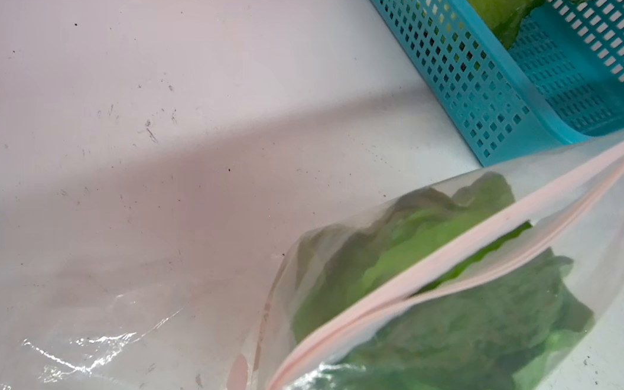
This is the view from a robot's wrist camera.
Question: Tell me the distance from the camera to point 399,142. In cm, please.
Answer: about 39.7 cm

Question: Depth estimate for point 72,11, please. In cm, please.
Answer: about 37.9 cm

Question: Which one is less deep in the scene, point 83,243 or point 2,354?
Answer: point 2,354

Question: What's the depth of point 325,154 in this frame (cm)?
Answer: about 37.3 cm

